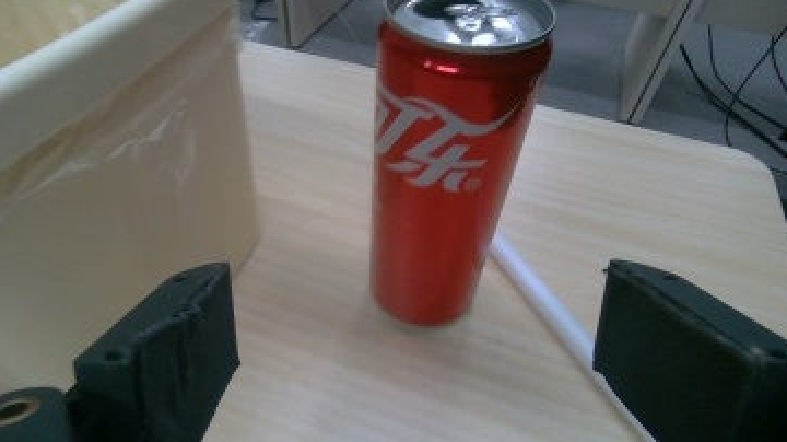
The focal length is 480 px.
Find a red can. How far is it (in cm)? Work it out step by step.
Position in the image: (451, 154)
Endpoints: (376, 154), (518, 158)
Apparent size = √((518 - 376)² + (158 - 154)²) = 142 px
Actual size ≈ 5.3 cm
Distance from the camera = focal length × actual size / apparent size = 480 × 5.3 / 142 = 17.9 cm
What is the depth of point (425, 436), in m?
0.207
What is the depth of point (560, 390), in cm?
22.3
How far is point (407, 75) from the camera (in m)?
0.151
